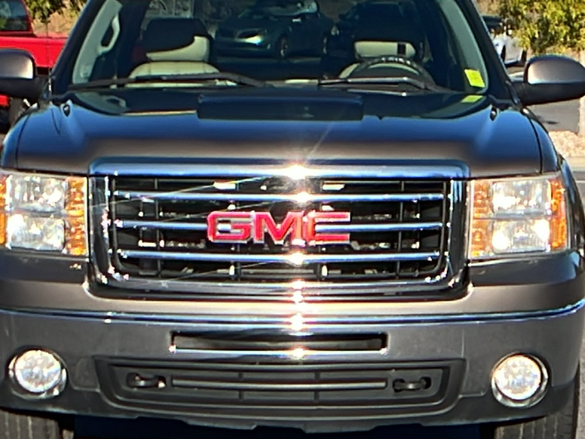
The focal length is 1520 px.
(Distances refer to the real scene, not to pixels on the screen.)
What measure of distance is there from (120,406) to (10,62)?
188 centimetres

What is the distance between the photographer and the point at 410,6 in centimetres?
626

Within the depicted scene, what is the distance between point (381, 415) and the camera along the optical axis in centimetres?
455

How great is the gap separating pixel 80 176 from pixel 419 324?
1.10m

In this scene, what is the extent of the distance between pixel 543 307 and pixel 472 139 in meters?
0.58

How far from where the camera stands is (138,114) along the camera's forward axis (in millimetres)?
4937

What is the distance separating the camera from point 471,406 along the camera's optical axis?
460 centimetres

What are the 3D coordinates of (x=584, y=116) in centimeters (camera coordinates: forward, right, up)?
(2096, 404, 142)

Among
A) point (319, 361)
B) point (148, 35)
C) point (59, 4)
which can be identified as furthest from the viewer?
point (59, 4)

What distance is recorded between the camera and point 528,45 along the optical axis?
20.9 metres

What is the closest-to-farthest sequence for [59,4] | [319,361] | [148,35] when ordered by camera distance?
[319,361] → [148,35] → [59,4]

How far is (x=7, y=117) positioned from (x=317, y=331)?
55.6ft

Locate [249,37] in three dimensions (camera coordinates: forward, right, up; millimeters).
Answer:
(6030, -172, 723)

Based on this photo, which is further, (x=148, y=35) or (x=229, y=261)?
(x=148, y=35)

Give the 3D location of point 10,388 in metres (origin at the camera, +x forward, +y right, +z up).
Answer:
(4.62, -0.85, -0.51)

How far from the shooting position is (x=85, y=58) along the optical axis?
5954 mm

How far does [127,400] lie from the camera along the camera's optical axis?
455 cm

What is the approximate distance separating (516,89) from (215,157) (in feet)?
6.47

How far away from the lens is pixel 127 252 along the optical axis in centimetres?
452

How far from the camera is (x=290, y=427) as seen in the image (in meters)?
4.61

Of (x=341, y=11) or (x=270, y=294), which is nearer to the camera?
(x=270, y=294)

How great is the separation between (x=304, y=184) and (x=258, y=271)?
0.97 ft
